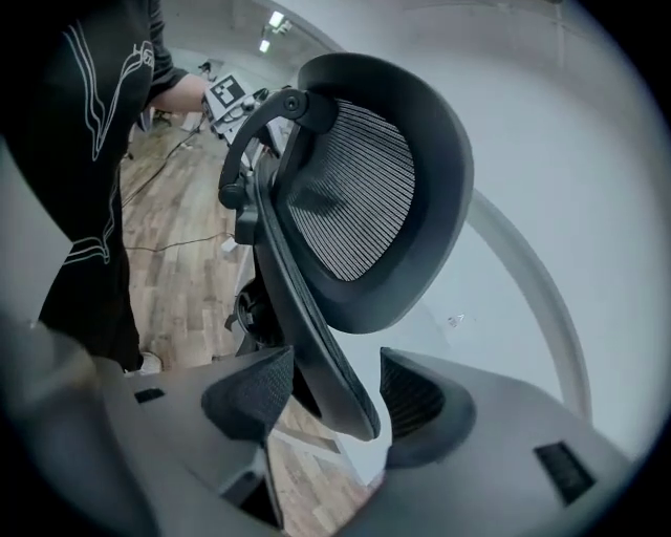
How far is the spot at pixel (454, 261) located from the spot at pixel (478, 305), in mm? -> 278 millimetres.
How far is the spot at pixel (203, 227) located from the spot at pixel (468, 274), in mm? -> 1974 millimetres.
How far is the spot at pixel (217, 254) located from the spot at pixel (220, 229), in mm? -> 324 millimetres.
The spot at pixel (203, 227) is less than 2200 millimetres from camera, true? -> Yes.
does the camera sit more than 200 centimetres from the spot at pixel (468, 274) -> No.
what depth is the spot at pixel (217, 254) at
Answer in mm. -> 1095 millimetres.
